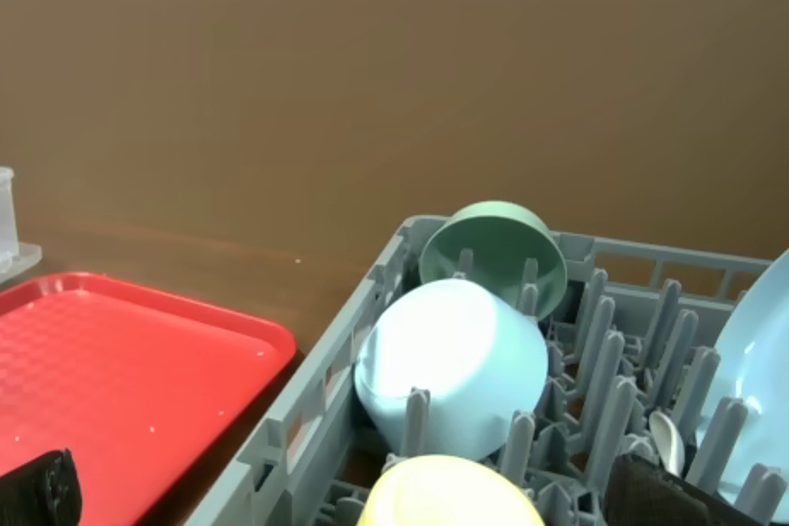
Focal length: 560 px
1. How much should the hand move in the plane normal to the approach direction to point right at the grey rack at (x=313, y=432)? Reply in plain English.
The in-plane displacement from the gripper axis to the grey rack at (x=313, y=432) amounts to 17 millimeters left and 128 millimeters down.
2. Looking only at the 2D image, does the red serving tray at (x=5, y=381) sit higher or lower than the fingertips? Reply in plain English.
In the 2D image, the red serving tray at (x=5, y=381) appears higher than the fingertips.
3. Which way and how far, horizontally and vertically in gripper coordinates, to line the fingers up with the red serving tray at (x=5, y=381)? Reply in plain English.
Move the gripper 261 millimeters left and 177 millimeters down.
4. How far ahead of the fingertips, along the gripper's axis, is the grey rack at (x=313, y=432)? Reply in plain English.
164 millimeters along the approach axis.
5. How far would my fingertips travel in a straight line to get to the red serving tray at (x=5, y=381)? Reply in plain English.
Looks like 420 millimeters.
